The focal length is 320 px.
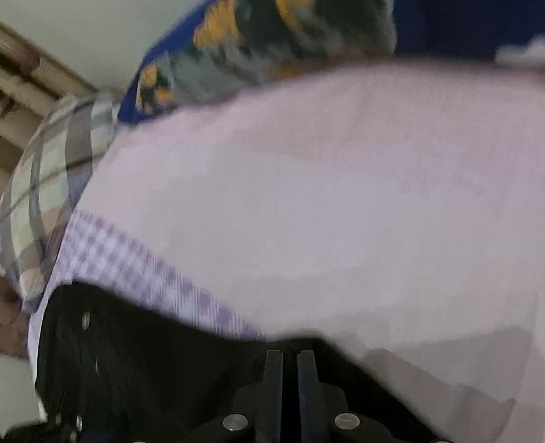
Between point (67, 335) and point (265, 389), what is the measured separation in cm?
22.8

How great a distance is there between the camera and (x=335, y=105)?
0.17 metres

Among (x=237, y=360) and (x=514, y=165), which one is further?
(x=237, y=360)

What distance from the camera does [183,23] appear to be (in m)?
0.28

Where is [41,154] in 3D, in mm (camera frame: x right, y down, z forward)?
(-479, -163, 521)

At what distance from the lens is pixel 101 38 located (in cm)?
61.0

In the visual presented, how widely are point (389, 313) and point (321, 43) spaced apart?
0.20m

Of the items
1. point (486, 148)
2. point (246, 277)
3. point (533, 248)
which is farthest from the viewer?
point (246, 277)

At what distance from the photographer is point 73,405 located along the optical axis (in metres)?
0.18

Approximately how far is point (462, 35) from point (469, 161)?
0.10 meters

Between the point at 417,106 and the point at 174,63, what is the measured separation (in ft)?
0.97

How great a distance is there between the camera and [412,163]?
12.2 centimetres

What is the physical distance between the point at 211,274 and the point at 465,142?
0.13 meters

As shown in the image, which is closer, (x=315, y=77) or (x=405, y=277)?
(x=405, y=277)

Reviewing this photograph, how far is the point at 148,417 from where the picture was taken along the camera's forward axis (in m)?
0.14

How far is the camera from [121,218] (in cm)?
25.3

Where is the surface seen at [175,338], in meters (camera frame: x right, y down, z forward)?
(-0.051, 0.059, 0.149)

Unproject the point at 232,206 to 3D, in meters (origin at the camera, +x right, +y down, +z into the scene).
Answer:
(-0.021, -0.008, 0.171)

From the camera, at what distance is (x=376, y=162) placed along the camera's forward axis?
0.435 feet

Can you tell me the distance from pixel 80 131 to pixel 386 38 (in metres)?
0.57

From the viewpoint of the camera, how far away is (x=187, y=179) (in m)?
0.21

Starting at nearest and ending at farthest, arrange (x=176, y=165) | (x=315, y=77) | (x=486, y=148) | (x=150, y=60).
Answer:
(x=486, y=148) → (x=315, y=77) → (x=176, y=165) → (x=150, y=60)
